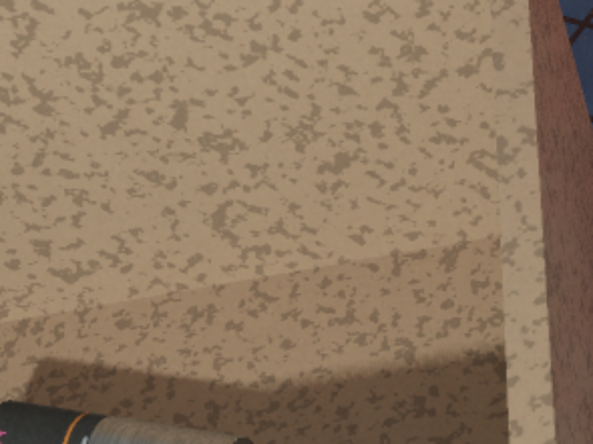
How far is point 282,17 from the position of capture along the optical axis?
564 millimetres

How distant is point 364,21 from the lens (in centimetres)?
56.4

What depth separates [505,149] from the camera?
0.47 metres

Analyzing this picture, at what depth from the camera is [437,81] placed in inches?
22.76

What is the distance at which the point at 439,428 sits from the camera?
579 millimetres
